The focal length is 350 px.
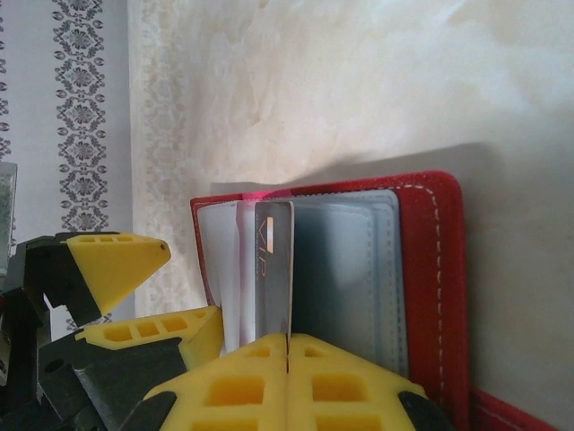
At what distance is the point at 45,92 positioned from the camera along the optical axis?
21.88 inches

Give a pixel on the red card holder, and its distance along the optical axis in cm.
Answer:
[435,260], 6.8 cm

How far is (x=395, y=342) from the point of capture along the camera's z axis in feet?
0.250

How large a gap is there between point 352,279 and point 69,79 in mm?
655

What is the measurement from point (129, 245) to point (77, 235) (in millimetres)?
36

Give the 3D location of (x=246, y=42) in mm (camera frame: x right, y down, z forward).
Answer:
(-18, -77, 153)

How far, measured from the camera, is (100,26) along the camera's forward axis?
22.93 inches

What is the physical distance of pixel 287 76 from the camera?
4.87 inches

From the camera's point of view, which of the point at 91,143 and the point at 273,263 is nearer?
the point at 273,263

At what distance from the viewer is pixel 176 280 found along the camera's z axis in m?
0.299

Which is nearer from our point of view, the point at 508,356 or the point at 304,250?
the point at 508,356

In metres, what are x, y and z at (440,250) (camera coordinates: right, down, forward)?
(0.029, 0.006, 0.067)

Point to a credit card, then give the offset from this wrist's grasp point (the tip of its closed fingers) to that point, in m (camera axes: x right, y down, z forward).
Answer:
[273, 270], offset (-0.005, -0.019, 0.020)

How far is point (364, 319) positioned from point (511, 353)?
0.102 ft

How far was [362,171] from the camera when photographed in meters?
0.092

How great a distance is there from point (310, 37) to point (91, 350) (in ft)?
0.438

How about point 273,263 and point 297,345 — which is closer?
point 297,345

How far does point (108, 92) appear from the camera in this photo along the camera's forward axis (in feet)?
1.955

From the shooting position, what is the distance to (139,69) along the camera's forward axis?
44.5 cm
